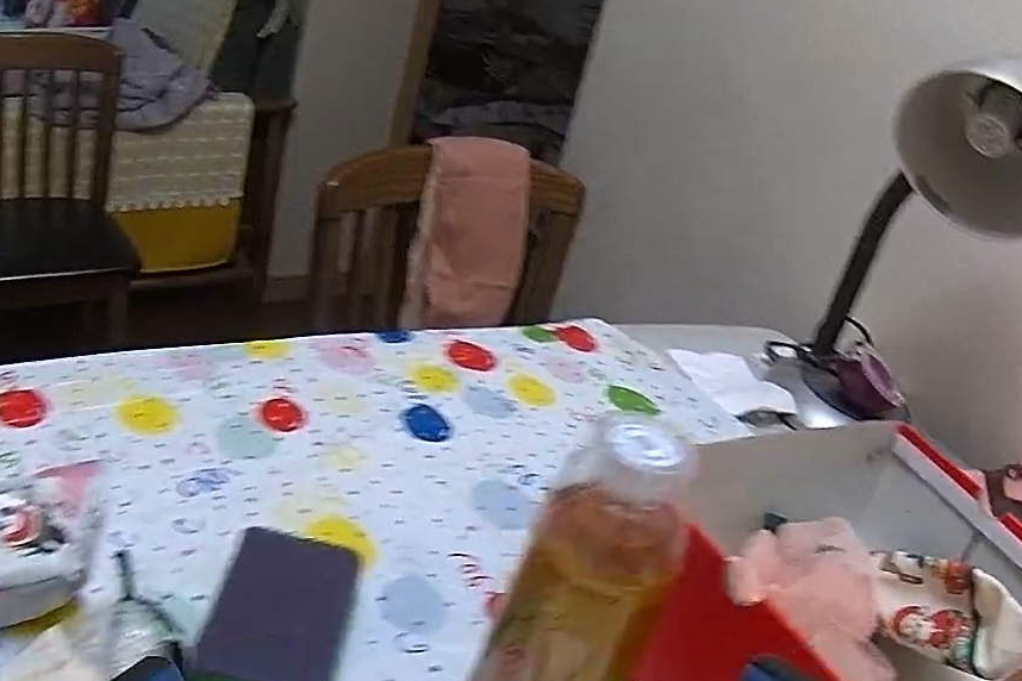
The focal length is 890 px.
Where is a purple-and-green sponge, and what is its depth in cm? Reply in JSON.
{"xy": [274, 625], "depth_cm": 41.8}
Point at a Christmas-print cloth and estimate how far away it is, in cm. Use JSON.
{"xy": [942, 612], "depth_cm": 44.9}
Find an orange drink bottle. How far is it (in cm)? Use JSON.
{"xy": [574, 612], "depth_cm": 34.4}
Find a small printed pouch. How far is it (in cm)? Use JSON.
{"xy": [13, 563], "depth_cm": 39.4}
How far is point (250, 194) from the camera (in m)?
1.99
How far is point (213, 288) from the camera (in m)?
2.15
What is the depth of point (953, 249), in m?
0.83
